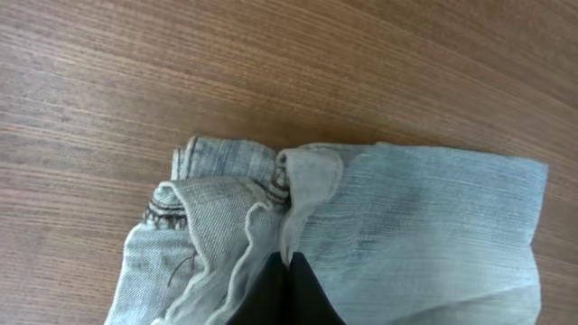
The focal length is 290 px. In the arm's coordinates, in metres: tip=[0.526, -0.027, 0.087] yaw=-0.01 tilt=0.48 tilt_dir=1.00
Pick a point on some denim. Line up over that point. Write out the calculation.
Denim: pixel (408, 219)
Where the gripper would land: (248, 207)
Gap right in the image ≈ 0.105 m
Gap up in the image ≈ -0.010 m
Image right, in the arm's axes = (cos(yaw), sin(yaw)) = (cos(-0.01), sin(-0.01)) = (1.000, -0.010)
Image up, in the arm's axes = (-sin(yaw), cos(yaw)) = (0.010, 1.000)
Move = gap right · image right + gap up · image up = 0.105 · (1.000, -0.010) + (-0.010) · (0.010, 1.000) = (0.105, -0.011) m
Goal = tip + move = (0.526, -0.027) + (0.105, -0.011) = (0.631, -0.038) m
Length of the move = √(0.105² + (-0.011)²) = 0.106 m
Lined up to begin with (within 0.02 m)? 0.106 ≥ 0.02, so no
